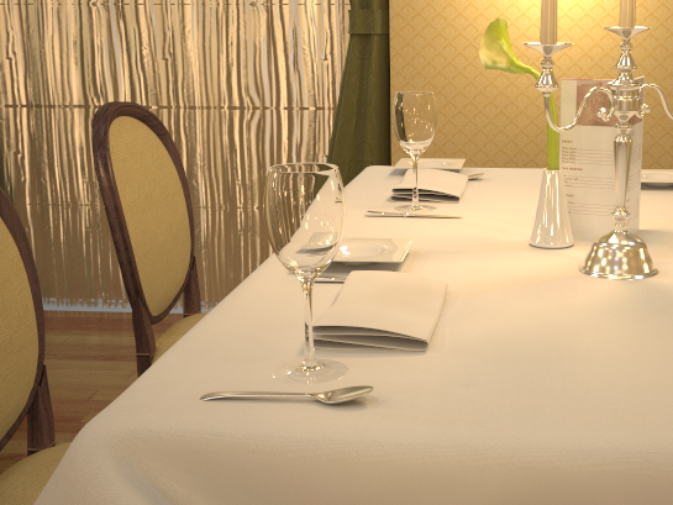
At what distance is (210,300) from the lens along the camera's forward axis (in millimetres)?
4255

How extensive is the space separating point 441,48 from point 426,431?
9.25ft

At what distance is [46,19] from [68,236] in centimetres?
81

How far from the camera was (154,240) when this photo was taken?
2.31 m

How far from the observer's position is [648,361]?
1219 mm

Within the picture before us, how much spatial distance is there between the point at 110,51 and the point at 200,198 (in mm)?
624

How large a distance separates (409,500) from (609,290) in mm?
619

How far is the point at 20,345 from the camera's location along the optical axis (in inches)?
68.5

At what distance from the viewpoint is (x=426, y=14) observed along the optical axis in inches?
146

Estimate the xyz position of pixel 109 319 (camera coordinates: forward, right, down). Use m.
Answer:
(4.19, -0.84, 0.25)

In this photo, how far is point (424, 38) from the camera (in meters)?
3.72

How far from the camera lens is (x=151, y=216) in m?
2.31

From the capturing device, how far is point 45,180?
428cm

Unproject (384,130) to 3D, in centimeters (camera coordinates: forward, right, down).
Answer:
(386, 17, -43)

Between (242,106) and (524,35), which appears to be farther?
(242,106)

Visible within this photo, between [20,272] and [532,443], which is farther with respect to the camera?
[20,272]

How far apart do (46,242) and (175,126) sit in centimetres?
69

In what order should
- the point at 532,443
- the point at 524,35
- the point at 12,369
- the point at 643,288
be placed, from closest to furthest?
the point at 532,443 < the point at 643,288 < the point at 12,369 < the point at 524,35

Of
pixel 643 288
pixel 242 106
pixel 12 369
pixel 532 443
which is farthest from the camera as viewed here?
pixel 242 106

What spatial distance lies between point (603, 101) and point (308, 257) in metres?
0.83

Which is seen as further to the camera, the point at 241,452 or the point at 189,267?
the point at 189,267

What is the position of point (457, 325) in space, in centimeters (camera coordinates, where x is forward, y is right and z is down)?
(138, 15, 9)

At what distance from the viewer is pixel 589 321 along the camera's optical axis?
4.52ft
